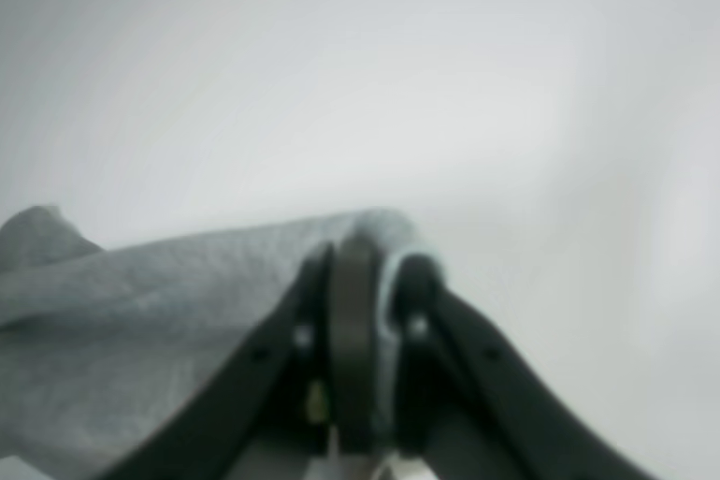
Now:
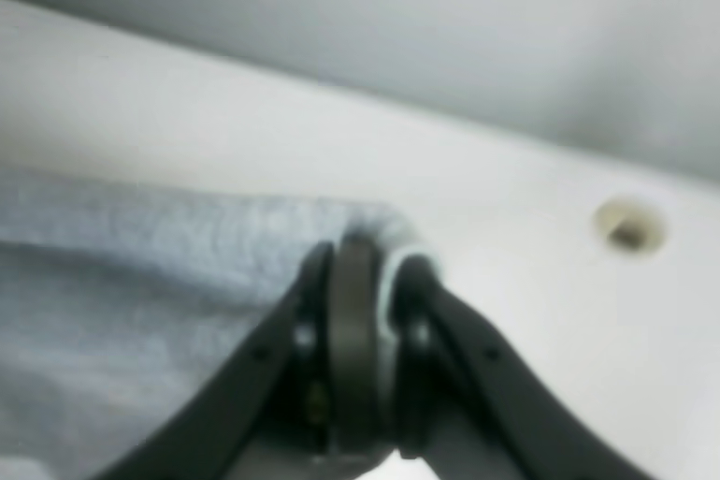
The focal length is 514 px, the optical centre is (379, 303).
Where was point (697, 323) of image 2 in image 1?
out of view
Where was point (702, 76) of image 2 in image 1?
out of view
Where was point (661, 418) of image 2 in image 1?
out of view
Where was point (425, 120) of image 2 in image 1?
out of view
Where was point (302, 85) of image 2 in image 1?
out of view
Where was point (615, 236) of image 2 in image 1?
out of view
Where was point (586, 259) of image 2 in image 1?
out of view
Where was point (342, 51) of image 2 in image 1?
out of view
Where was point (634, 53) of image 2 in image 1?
out of view
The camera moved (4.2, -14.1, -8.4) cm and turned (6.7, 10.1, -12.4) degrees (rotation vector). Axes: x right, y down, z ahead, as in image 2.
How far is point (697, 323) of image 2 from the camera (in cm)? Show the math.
Same point in image 1: out of view, so can't triangulate
Depth ≈ 41.8 cm
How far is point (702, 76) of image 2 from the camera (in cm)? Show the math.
Same point in image 1: out of view, so can't triangulate
Depth ≈ 46.3 cm
